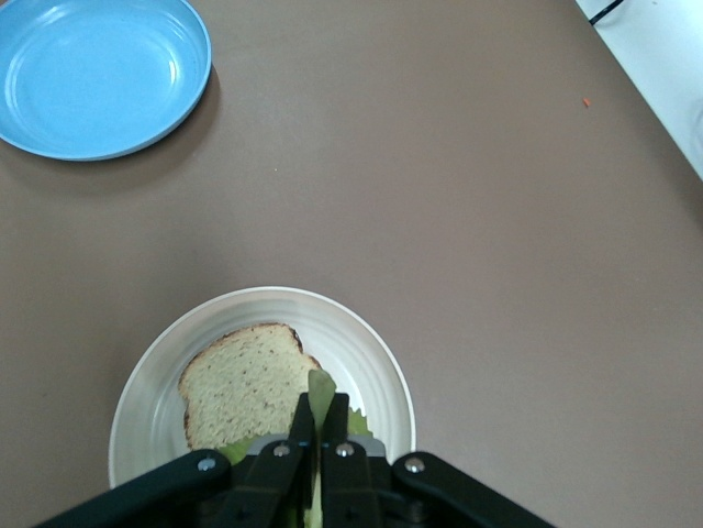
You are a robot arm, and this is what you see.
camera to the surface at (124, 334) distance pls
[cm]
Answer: It's roughly 31.7 cm from the lens.
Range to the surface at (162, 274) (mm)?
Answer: About 334 mm from the camera.
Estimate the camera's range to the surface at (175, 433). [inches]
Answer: 11.3 in, roughly.
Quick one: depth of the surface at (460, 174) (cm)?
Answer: I'd say 38.6 cm.
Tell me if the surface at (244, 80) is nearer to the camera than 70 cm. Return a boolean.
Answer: True
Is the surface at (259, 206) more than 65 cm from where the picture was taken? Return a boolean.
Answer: False
